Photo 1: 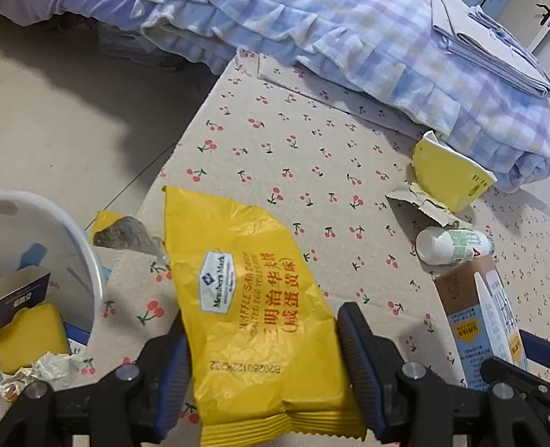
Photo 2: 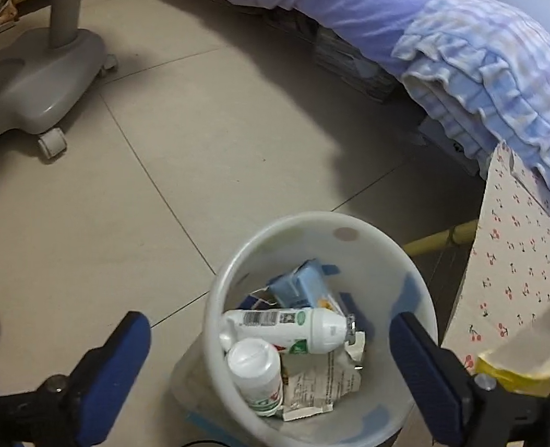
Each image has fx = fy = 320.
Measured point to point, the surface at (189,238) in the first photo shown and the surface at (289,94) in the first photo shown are 29.7 centimetres apart.
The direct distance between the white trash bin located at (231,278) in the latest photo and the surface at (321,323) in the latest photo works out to 8.6 centimetres.
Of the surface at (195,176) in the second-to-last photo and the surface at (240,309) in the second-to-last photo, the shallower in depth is the surface at (240,309) in the second-to-last photo.
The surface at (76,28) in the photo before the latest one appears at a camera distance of 78.1 centimetres.
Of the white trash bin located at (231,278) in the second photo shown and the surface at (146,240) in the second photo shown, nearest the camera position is the white trash bin located at (231,278) in the second photo shown.
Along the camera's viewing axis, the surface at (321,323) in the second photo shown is 24.2 centimetres out.
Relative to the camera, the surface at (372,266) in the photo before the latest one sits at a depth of 27.3 centimetres.
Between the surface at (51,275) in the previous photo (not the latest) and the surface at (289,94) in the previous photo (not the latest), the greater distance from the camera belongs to the surface at (289,94) in the previous photo (not the latest).
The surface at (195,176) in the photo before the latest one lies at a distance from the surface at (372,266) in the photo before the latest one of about 17.0 centimetres.
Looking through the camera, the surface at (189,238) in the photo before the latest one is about 12.9 centimetres away.
